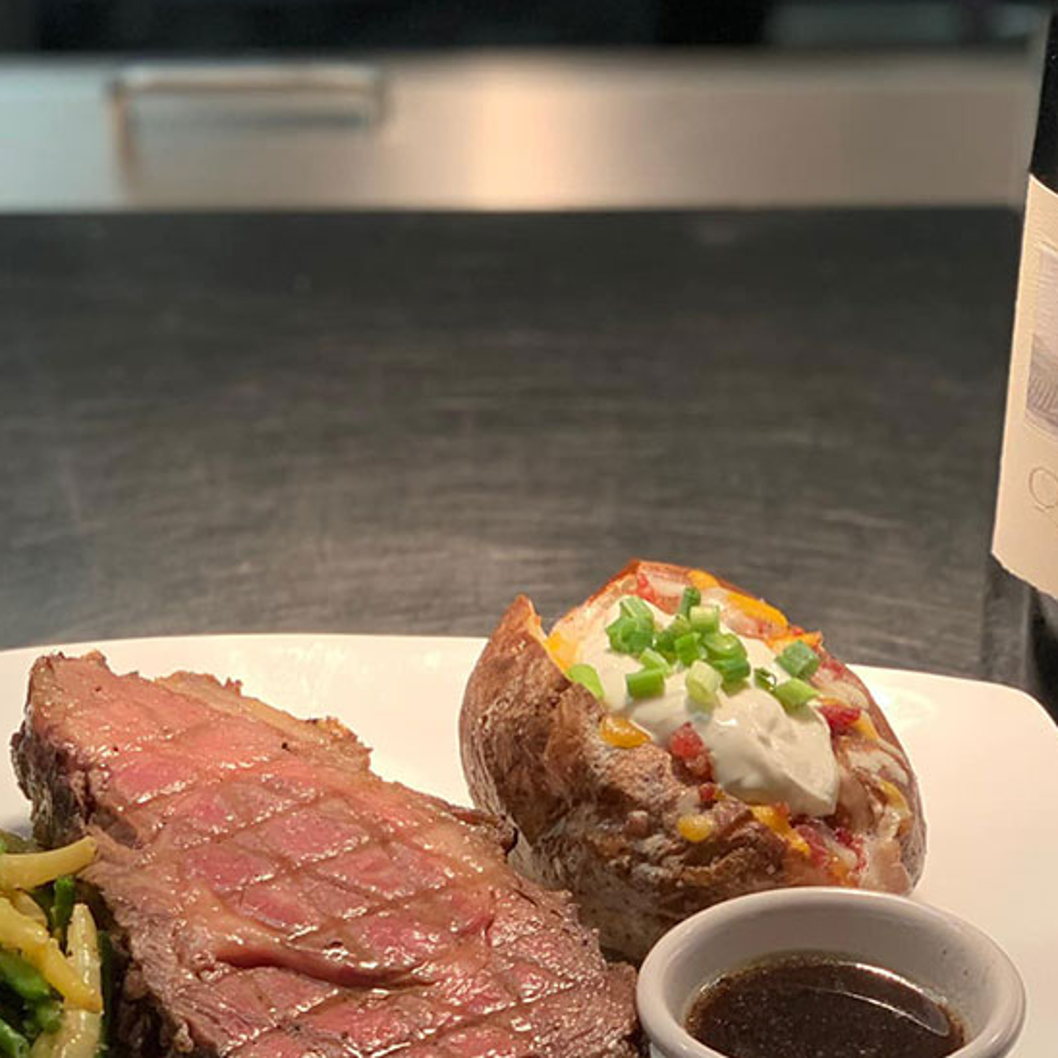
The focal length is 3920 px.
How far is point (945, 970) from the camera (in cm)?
69.5
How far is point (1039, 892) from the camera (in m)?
0.750
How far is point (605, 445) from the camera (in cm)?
98.9
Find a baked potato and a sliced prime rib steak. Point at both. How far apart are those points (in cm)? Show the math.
Baked potato: pixel (682, 753), depth ≈ 74.0 cm
Sliced prime rib steak: pixel (334, 968), depth ≈ 69.6 cm
Gap in the image plane ≈ 7.4 cm
Depth gap = 74.0 - 69.6 = 4.4 cm
Straight-line distance = √(gap in the image plane² + depth gap²) = √(7.4² + 4.4²) = 8.6 cm
